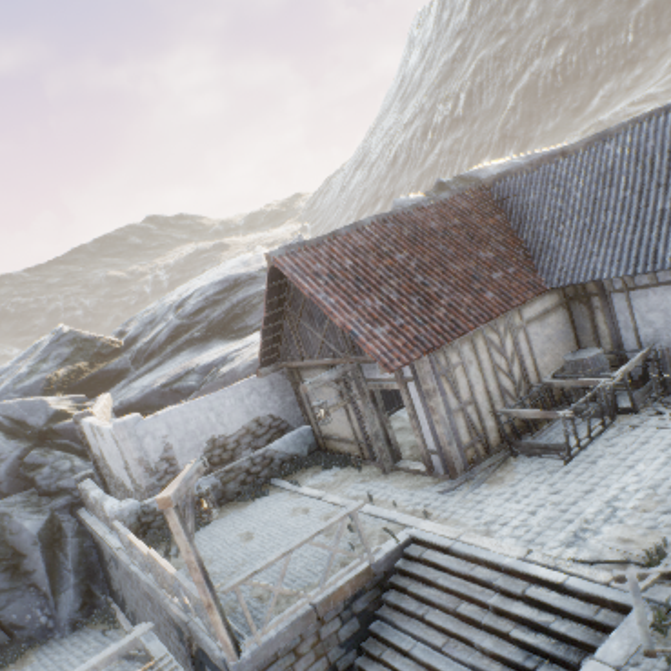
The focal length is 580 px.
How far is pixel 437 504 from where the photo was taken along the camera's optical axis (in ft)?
39.2

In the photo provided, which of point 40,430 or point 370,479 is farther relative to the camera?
point 40,430

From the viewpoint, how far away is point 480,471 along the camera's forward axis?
496 inches

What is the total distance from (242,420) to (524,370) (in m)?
7.92

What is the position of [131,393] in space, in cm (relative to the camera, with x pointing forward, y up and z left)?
(2583, -269, 923)

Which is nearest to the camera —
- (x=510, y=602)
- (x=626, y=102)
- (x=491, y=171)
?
(x=510, y=602)

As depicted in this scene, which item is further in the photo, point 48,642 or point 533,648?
point 48,642

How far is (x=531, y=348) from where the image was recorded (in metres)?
14.3

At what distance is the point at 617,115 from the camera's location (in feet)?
221

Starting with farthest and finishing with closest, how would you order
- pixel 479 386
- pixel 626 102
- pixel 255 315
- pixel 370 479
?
pixel 626 102 → pixel 255 315 → pixel 370 479 → pixel 479 386

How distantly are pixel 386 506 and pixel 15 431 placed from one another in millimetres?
17155

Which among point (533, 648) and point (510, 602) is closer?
point (533, 648)

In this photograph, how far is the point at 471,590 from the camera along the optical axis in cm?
943

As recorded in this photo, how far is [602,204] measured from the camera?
14.2m

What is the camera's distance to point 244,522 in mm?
14314

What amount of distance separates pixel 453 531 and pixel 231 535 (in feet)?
19.2

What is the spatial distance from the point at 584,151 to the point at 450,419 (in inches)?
311

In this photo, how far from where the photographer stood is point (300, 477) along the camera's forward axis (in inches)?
635

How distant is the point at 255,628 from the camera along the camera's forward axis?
30.0ft

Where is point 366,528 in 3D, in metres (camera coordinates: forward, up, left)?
(11.95, -4.05, -0.63)

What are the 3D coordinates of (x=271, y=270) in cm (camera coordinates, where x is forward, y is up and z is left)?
(1408, 153, 156)

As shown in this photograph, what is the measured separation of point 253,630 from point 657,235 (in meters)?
11.2

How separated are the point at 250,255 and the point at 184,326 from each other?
7119 mm
